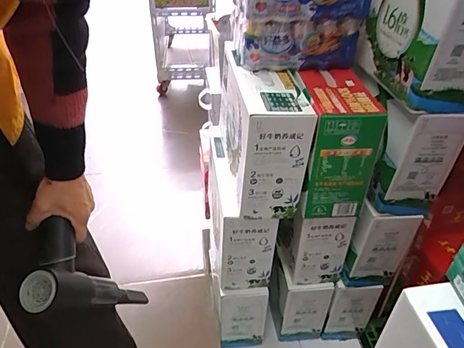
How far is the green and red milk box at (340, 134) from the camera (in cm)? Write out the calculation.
Edge pixels: (338, 69), (347, 216)
Actual span ≈ 27.0 cm
Span in pixels = √((347 − 338)² + (216 − 69)²) = 147 px
Focal length ≈ 380 px
Depth = focal length × actual span / span in pixels = 380 × 27.0 / 147 = 69.8 cm
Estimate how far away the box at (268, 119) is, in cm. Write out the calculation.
Edge pixels: (228, 42), (288, 216)
Actual span ≈ 35.7 cm
Span in pixels = √((288 − 228)² + (216 − 42)²) = 184 px
Depth = focal length × actual span / span in pixels = 380 × 35.7 / 184 = 73.7 cm
